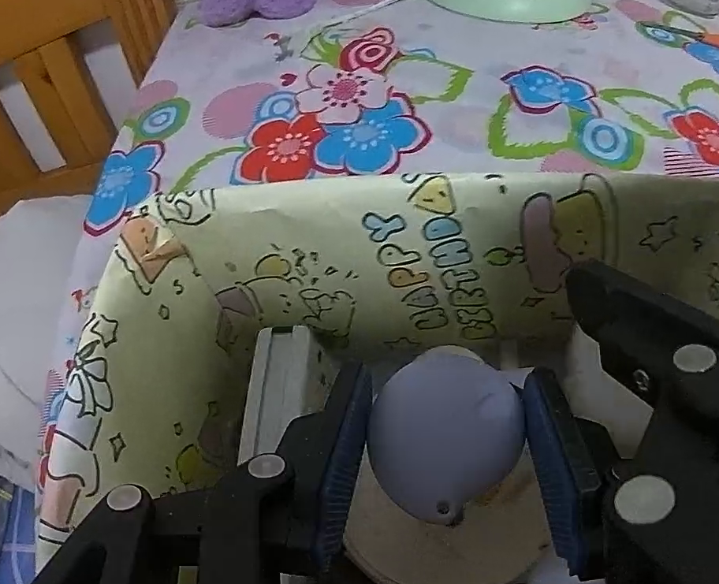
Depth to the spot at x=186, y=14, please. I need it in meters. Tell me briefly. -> Approximately 0.444 m.
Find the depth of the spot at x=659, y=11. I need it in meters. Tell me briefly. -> Looks like 0.373 m.
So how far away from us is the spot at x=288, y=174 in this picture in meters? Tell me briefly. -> Around 0.276 m.
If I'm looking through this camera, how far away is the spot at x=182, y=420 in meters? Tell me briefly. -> Close to 0.143 m.
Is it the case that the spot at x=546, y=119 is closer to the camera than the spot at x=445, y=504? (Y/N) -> N.
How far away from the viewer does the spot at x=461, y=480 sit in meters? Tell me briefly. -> 0.100 m or so.
